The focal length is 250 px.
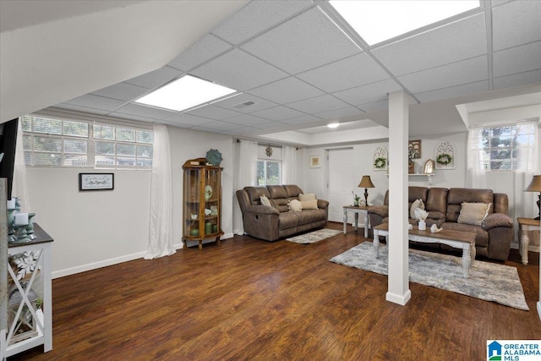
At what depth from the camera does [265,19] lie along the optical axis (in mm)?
1405

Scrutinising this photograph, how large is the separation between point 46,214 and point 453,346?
4615 mm

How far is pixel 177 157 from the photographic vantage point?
15.1 ft

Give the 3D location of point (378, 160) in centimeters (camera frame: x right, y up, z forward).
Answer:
(278, 52, 636)

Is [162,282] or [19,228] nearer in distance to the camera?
[19,228]

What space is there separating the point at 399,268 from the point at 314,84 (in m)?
2.11

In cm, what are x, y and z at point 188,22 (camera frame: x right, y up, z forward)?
(-40, 78, 121)

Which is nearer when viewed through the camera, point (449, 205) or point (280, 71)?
point (280, 71)

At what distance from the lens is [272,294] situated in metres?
2.83

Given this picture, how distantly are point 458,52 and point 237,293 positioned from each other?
3.03 m

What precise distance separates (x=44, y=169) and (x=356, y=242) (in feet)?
17.1

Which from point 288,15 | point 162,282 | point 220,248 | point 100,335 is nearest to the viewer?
point 288,15

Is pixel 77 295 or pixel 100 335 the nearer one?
pixel 100 335

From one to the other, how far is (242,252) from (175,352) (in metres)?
2.55

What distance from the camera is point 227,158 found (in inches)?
216

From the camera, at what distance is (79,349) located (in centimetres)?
193

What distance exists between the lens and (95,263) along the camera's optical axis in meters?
3.61

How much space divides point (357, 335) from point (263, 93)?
2.49 metres

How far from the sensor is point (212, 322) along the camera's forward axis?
2.29 meters

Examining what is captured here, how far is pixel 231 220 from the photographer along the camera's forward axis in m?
5.58

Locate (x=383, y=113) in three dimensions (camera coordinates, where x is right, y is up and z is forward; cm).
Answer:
(161, 95, 351)

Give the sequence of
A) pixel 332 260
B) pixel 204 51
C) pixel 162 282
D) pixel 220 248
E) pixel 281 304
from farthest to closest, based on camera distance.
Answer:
pixel 220 248 → pixel 332 260 → pixel 162 282 → pixel 281 304 → pixel 204 51

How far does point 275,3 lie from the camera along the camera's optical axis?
4.21 ft
